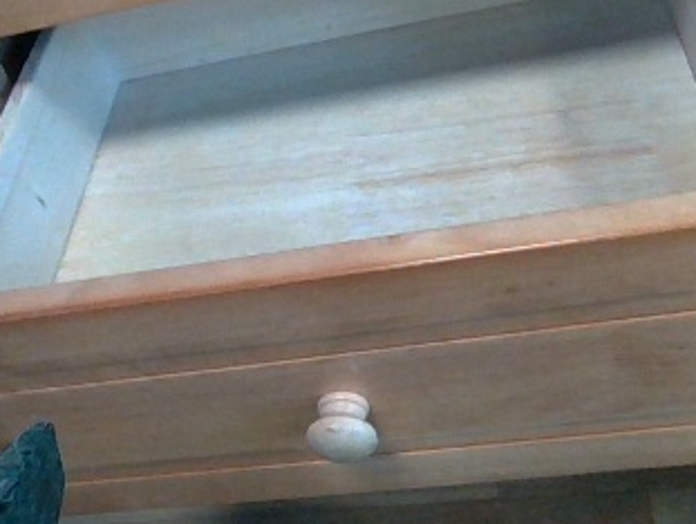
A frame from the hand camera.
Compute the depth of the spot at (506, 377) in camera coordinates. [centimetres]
approximately 30.4cm

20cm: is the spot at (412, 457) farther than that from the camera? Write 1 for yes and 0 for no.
1

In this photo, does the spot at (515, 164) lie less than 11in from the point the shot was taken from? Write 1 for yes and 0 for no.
0

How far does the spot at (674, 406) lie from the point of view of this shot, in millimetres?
approximately 315mm

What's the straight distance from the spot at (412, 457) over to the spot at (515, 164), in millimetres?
approximately 157mm

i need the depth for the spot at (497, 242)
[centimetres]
approximately 25.8cm

